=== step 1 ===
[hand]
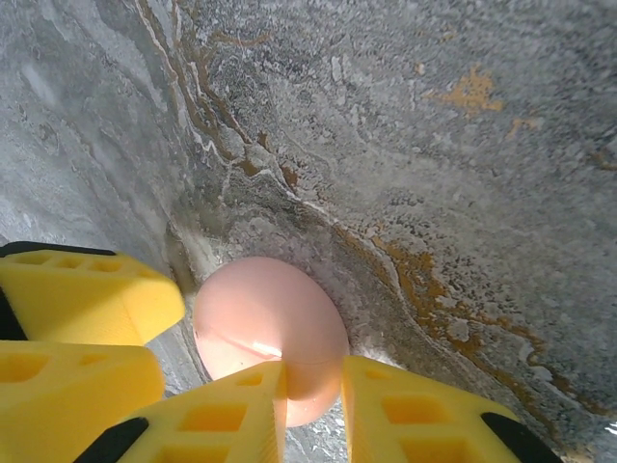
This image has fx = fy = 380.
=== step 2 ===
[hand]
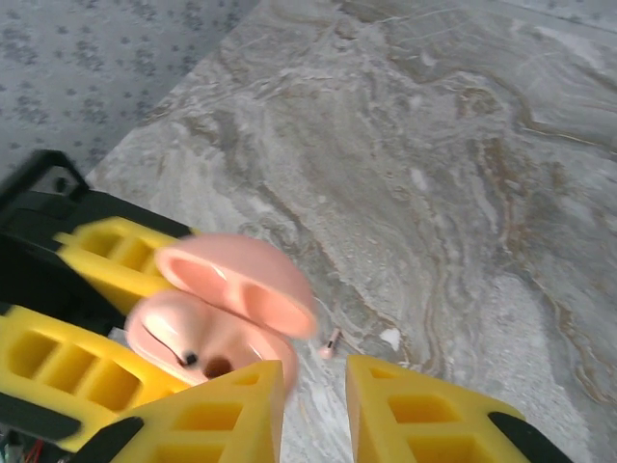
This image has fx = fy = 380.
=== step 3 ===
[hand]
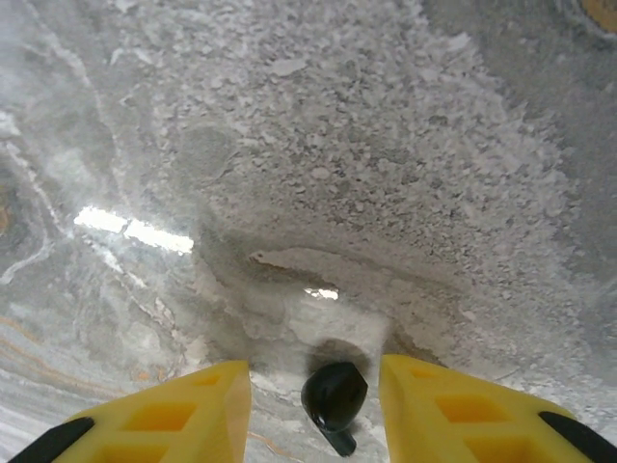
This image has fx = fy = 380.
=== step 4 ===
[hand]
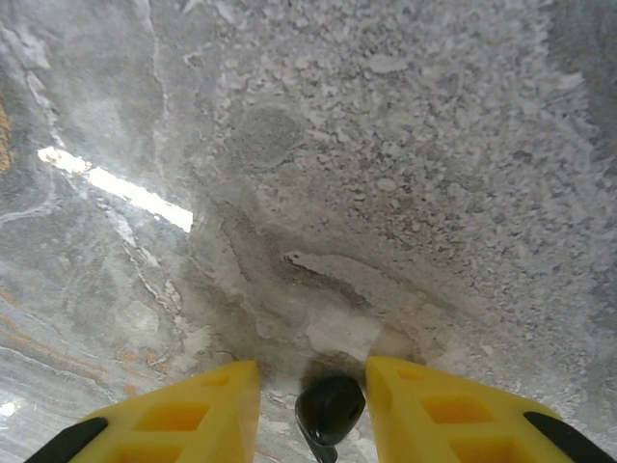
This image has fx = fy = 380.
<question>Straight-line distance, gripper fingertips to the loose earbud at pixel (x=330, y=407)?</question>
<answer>About 0.8 centimeters from the loose earbud at pixel (x=330, y=407).</answer>
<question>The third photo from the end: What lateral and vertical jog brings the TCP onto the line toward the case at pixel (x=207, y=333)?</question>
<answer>Move the gripper 2.9 centimeters left and 0.4 centimeters up.</answer>
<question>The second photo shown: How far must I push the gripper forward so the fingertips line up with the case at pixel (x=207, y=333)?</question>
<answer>About 1.1 centimeters along the axis.</answer>
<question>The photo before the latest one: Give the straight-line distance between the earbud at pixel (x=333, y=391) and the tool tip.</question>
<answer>approx 0.6 centimeters</answer>
